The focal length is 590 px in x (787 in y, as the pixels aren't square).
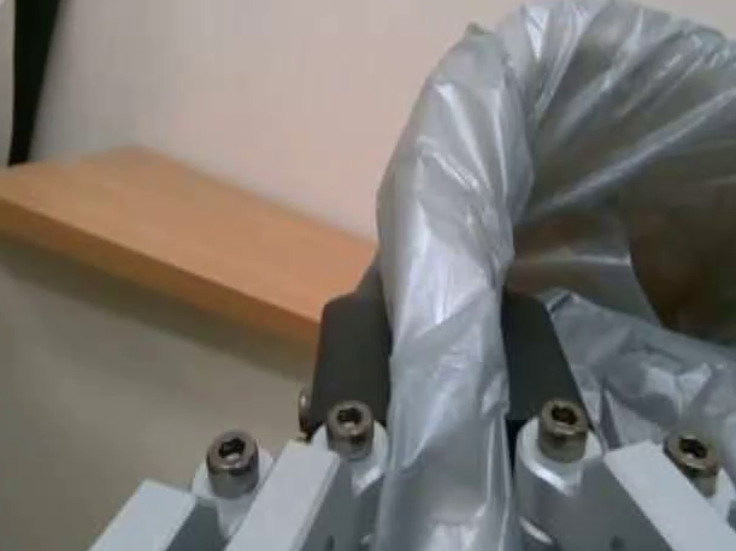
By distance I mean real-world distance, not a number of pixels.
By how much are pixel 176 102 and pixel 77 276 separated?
0.334m

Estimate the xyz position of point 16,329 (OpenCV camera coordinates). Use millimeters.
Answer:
(-183, 21, 305)

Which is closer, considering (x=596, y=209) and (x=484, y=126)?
(x=484, y=126)

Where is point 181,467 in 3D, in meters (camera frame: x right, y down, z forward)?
(-0.103, 0.080, 0.326)

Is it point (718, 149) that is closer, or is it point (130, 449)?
point (718, 149)

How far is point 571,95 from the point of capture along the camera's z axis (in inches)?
4.52

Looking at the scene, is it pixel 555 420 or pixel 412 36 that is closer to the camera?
pixel 555 420

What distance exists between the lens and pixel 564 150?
122mm

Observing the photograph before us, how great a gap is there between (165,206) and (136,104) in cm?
23.7

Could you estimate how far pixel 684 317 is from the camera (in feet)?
0.521

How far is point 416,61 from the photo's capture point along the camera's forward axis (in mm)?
631

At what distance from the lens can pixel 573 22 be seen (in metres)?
0.110

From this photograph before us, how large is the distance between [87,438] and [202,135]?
345mm

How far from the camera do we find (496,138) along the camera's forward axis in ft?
0.339

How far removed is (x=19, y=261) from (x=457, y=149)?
275 mm

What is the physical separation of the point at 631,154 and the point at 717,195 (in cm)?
2.5

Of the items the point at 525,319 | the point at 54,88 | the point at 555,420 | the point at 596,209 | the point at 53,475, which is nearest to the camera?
the point at 555,420

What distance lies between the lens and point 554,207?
0.439 ft

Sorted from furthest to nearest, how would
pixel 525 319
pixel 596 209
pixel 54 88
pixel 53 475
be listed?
pixel 54 88 → pixel 53 475 → pixel 596 209 → pixel 525 319

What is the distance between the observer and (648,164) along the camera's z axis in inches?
4.89

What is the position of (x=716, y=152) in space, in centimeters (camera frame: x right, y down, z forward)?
(7.4, -2.0, 12.3)

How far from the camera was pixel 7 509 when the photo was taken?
318mm

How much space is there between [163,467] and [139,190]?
16.6 cm
